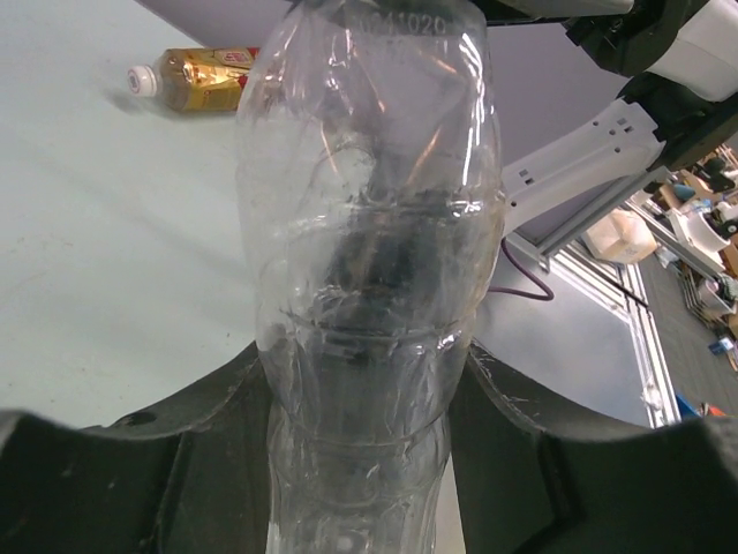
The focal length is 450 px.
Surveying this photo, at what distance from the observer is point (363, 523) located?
11.1cm

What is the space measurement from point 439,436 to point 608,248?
913 mm

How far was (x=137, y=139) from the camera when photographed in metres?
0.480

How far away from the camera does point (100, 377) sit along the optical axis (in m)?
0.334

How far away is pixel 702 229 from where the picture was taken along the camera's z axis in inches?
47.08

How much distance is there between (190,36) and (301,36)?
731 mm

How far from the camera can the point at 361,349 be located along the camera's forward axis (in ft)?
0.312

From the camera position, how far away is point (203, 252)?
443 mm

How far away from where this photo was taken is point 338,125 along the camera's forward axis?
8.5 cm

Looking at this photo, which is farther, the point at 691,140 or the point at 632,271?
the point at 632,271

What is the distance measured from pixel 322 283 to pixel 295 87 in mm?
39

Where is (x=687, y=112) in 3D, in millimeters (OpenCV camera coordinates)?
(281, -150, 398)

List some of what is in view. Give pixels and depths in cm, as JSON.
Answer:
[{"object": "white cap", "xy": [141, 80], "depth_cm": 47.3}, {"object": "amber bottle", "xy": [208, 79], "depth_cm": 51.2}]

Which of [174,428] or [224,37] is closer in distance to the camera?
[174,428]

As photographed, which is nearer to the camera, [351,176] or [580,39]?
[351,176]

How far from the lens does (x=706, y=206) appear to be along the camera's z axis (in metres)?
1.178

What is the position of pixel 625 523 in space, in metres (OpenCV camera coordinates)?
(0.027, 0.026, 0.048)

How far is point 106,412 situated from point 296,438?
0.285 meters
